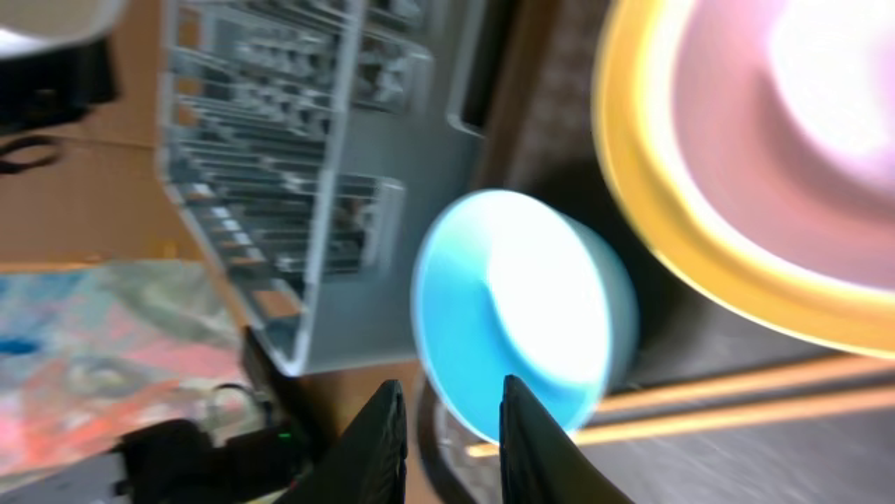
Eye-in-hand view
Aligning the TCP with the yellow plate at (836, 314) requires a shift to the right.
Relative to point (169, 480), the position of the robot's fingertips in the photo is higher.
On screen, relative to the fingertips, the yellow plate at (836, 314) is higher.
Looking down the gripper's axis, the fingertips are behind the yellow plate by 5.4 centimetres.
